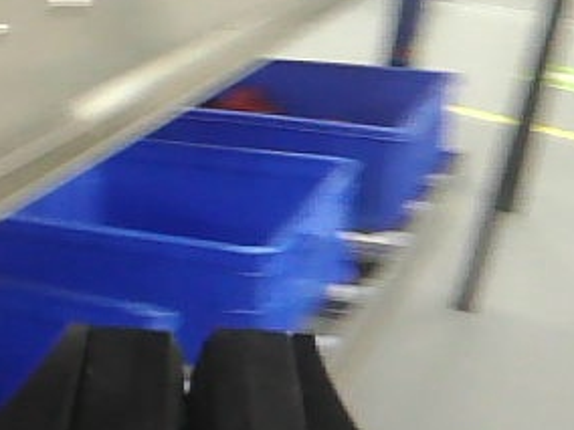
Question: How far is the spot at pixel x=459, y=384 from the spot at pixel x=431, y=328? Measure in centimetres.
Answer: 17.3 cm.

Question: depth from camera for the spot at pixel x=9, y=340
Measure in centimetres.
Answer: 94.8 cm.

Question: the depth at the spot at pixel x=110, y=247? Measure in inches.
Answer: 37.7 in.

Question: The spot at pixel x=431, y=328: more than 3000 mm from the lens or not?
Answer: Nope.

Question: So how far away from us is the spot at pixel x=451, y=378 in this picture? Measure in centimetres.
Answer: 182.9 cm.

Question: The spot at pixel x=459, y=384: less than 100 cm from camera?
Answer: Nope.

